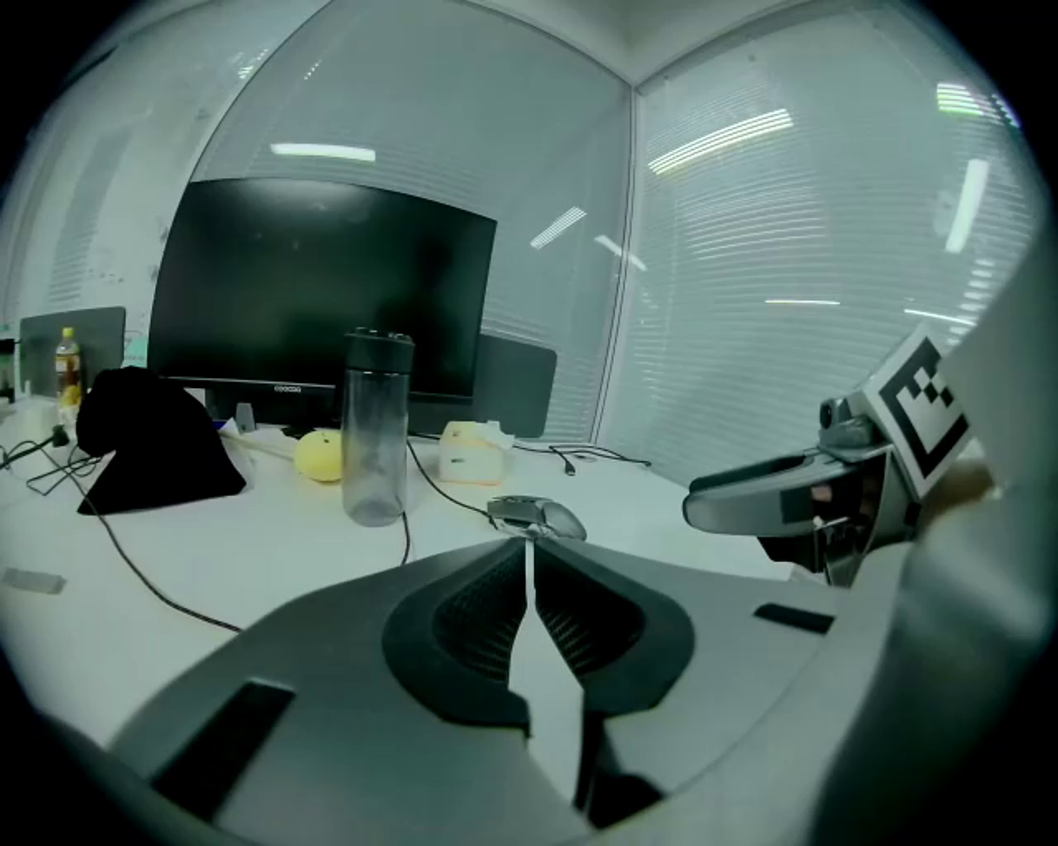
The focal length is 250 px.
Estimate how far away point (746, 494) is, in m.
0.104
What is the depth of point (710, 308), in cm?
50.8
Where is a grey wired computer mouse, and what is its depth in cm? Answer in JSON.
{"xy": [523, 516], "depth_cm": 26.0}
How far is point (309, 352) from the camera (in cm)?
30.4
